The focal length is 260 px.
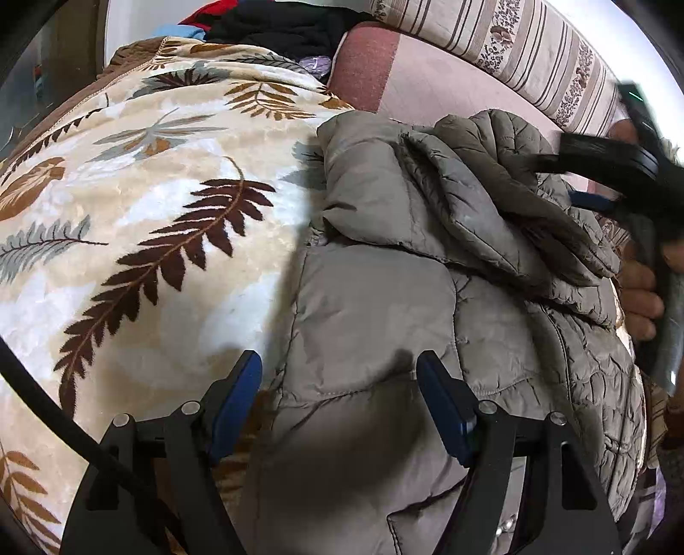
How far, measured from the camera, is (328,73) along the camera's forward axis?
0.408 meters

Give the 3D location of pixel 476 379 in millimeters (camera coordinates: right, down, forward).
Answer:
(79, 55, 131)

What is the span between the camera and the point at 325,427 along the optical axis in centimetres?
9.8

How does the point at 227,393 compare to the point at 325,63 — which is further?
the point at 325,63

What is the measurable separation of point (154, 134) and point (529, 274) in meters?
0.399

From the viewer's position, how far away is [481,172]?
0.578 ft

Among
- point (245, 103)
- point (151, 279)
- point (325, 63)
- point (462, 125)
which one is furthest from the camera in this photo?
point (325, 63)

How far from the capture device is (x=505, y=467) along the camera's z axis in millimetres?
45

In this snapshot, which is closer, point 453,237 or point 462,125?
point 453,237

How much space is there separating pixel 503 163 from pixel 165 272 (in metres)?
0.287

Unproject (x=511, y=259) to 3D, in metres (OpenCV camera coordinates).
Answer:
(0.122, -0.019, 0.158)

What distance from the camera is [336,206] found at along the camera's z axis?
6.33 inches

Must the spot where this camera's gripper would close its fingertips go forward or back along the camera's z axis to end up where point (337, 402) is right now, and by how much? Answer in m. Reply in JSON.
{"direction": "back", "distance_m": 0.025}

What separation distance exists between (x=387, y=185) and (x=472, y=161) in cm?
8.8

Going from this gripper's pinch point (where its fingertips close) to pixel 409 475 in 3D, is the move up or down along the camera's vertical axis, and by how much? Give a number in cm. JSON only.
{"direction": "down", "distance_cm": 5.0}

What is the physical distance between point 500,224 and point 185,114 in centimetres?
37.0

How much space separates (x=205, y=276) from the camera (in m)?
0.145

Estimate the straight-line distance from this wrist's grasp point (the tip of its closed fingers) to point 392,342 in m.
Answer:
0.027

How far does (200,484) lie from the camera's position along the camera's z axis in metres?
0.043

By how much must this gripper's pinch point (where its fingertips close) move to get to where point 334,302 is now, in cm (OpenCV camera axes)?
(-0.3, -2.6, 0.1)

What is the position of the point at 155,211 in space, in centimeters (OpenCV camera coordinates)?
(-13.5, -5.5, 15.2)

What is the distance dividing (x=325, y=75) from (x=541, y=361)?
0.582m

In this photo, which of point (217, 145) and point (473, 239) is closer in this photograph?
point (473, 239)

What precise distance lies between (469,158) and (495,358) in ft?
0.524

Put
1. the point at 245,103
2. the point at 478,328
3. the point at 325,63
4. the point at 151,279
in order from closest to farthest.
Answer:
the point at 151,279 < the point at 478,328 < the point at 245,103 < the point at 325,63

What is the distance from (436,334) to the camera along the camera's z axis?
140 millimetres

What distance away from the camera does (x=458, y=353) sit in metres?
0.139
